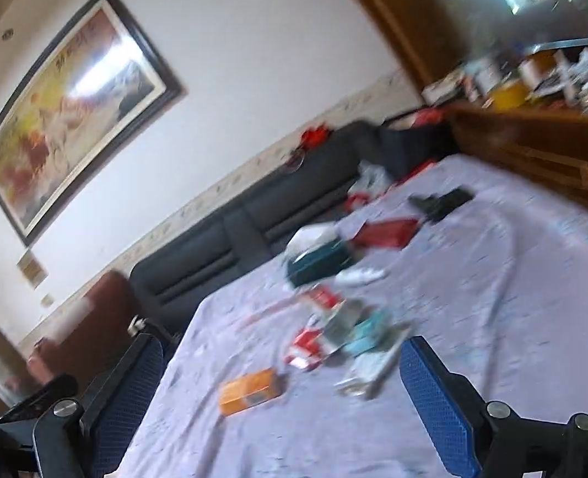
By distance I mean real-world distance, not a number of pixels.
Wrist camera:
1. What's the spatial distance between the spot at x=63, y=296 and the spot at x=231, y=450? Reply in plain English.
Just about 2782mm.
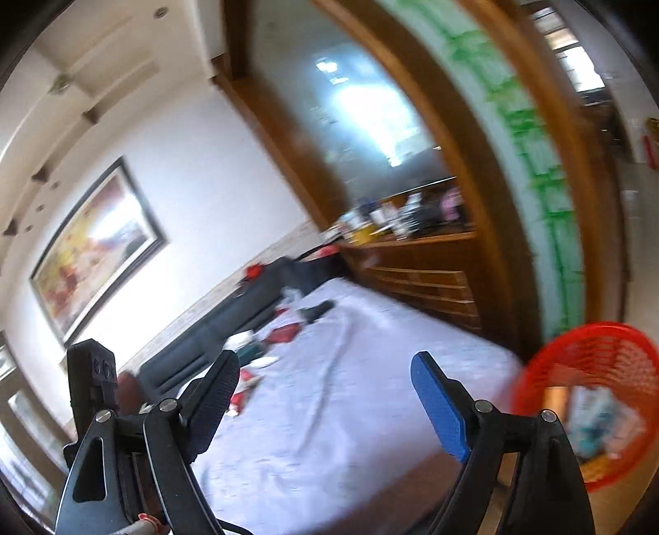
2. What's the spatial distance between the spot at x=379, y=88 and the spot at x=403, y=352? Reply in plain English.
Just about 728mm.
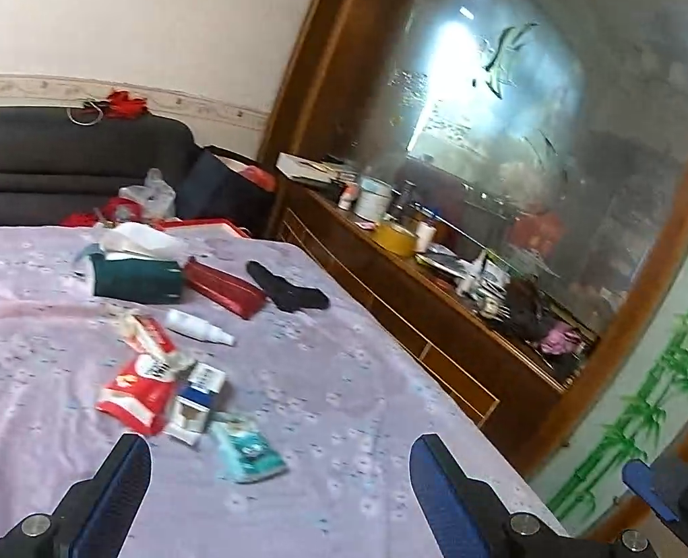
3. What's the spatial distance between the spot at x=592, y=352 and the spot at x=422, y=89? Reply in plain English.
Just about 924mm.
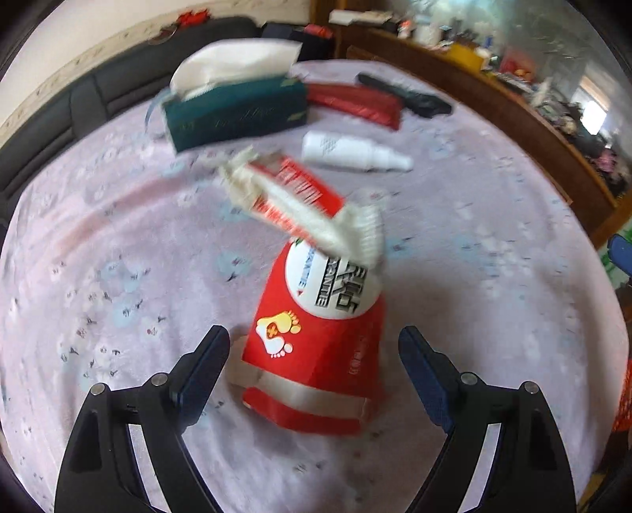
4. What's the spatial distance between the spot at x=279, y=461 and the spot at x=378, y=119? Reply in plain English.
Just about 337mm.
